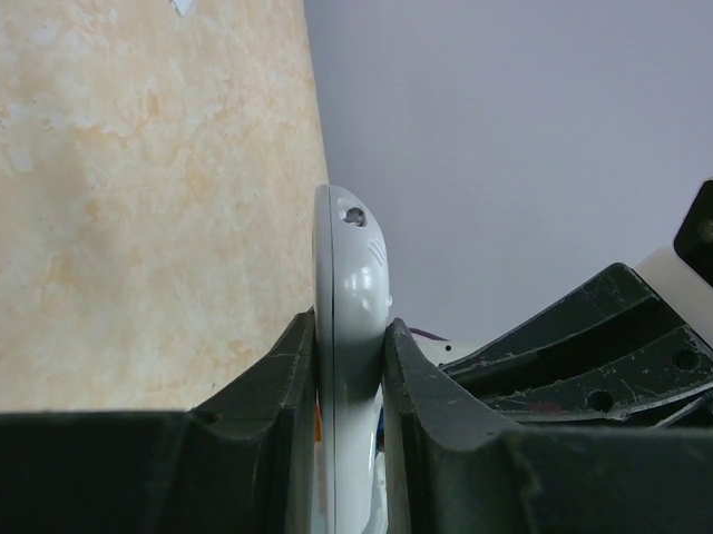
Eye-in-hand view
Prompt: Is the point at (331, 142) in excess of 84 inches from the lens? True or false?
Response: False.

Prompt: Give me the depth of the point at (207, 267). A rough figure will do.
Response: The point at (207, 267) sits about 44 centimetres away.

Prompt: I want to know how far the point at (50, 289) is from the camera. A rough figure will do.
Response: It's 28 centimetres away.

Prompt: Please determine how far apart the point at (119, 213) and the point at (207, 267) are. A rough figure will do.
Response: The distance is about 12 centimetres.

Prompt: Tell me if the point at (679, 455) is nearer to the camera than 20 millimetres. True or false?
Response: False.

